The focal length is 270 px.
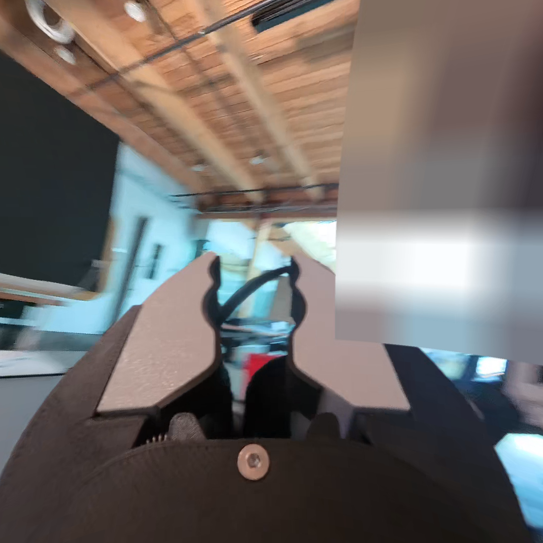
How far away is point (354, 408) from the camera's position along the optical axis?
63 millimetres

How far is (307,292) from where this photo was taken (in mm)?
99

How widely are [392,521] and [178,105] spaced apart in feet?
14.090

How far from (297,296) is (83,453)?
0.074 metres

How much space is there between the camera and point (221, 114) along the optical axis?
374.1cm

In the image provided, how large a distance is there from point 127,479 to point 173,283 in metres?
0.065

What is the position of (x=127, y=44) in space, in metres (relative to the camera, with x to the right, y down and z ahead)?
(-1.541, -2.419, 2.847)

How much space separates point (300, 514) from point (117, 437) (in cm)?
3.9

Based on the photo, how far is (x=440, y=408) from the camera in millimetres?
63

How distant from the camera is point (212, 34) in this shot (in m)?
2.364

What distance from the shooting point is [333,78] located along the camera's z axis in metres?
2.887

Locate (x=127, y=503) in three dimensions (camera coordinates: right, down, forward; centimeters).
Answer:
(-2.4, 3.8, 4.2)

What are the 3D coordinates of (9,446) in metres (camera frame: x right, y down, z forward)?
(-0.270, 0.181, 0.261)

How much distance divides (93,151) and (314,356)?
0.777 m

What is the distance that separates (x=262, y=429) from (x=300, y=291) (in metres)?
0.065

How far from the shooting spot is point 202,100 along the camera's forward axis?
11.642ft

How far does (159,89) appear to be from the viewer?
10.674 ft

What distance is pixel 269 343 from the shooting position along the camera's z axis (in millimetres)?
3278
